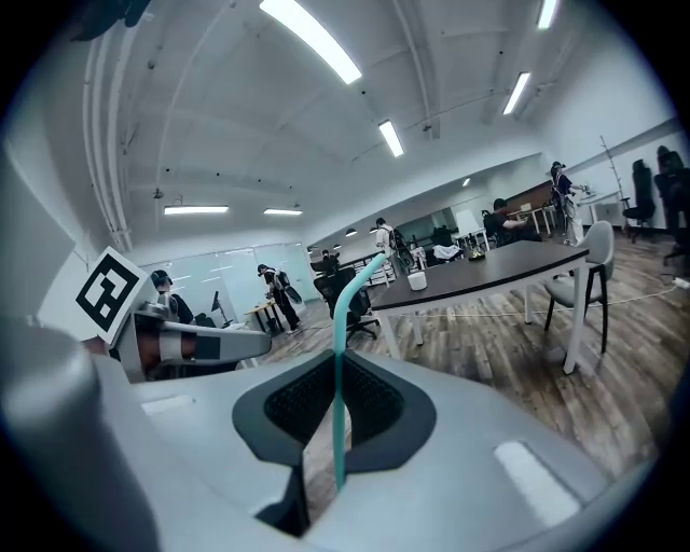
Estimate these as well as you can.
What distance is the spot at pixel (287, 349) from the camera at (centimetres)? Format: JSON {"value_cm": 250.1}
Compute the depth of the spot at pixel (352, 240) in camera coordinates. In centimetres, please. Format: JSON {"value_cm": 626.4}
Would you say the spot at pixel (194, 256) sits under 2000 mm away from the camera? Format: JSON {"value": false}
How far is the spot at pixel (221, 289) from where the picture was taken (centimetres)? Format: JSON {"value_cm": 333.8}
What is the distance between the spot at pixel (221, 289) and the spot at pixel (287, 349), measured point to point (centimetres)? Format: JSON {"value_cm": 229.9}
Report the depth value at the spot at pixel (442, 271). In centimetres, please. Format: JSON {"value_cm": 110.3}
